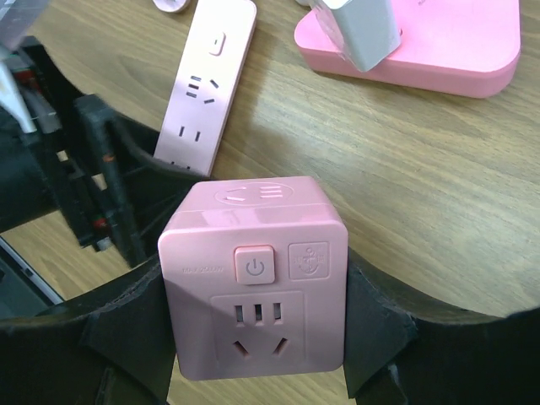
How far does the camera sit from the spot at [307, 247]?
[a] 10.5cm
[b] 16.3cm
Answer: a
depth check: the spot at [170, 205] vs the spot at [315, 279], which is farther
[a] the spot at [315, 279]
[b] the spot at [170, 205]
Answer: b
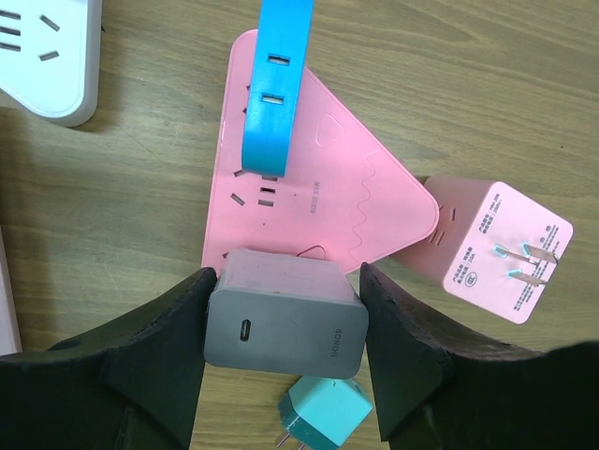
How far does the camera sit from the spot at [193, 161]?
[a] 9.6cm
[b] 96.7cm
[c] 44.8cm
[d] 20.8cm
Answer: d
depth check: the spot at [428, 179] vs the spot at [388, 384], which is farther
[a] the spot at [428, 179]
[b] the spot at [388, 384]
Answer: a
